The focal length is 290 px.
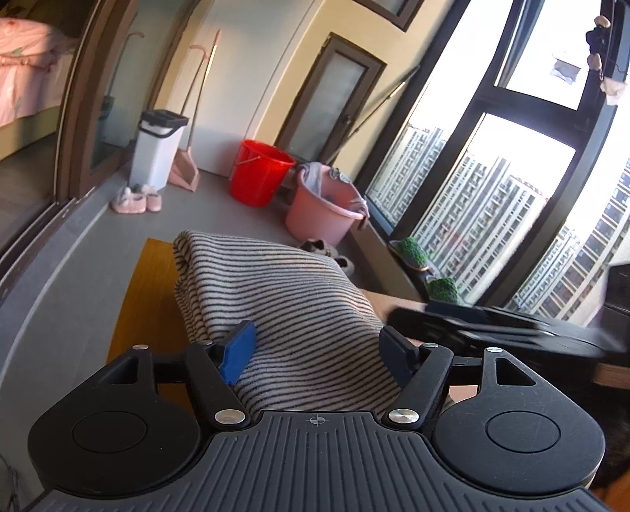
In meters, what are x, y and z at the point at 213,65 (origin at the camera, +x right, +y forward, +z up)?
(-0.596, 1.360, 1.142)

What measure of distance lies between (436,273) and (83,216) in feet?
5.01

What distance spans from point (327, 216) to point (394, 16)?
4.755ft

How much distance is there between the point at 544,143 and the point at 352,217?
99.9 cm

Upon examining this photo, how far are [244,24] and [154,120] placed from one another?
83.6 cm

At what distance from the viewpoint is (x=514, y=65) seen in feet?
3.11

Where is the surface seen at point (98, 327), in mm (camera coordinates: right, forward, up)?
(-585, 617, -178)

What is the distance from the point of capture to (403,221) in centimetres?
151.7

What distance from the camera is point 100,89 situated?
0.67 m

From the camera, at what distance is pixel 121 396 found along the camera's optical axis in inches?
2.27

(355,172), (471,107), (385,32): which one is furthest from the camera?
(355,172)

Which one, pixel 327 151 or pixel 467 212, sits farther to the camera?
pixel 327 151

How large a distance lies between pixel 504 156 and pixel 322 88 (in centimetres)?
117.9

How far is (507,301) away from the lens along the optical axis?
0.87 m

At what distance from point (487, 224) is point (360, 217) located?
653mm

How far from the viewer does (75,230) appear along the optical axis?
0.79 meters

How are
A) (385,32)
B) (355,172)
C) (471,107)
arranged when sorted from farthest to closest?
(355,172)
(385,32)
(471,107)

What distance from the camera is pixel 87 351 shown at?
547 mm

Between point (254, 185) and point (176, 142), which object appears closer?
point (176, 142)

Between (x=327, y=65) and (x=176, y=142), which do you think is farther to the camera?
(x=327, y=65)

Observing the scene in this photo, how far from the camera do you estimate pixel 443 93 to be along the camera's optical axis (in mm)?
1467

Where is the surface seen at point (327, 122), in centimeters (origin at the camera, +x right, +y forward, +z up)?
(7.4, 178.5, 91.3)

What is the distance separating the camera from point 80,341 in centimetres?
55.4
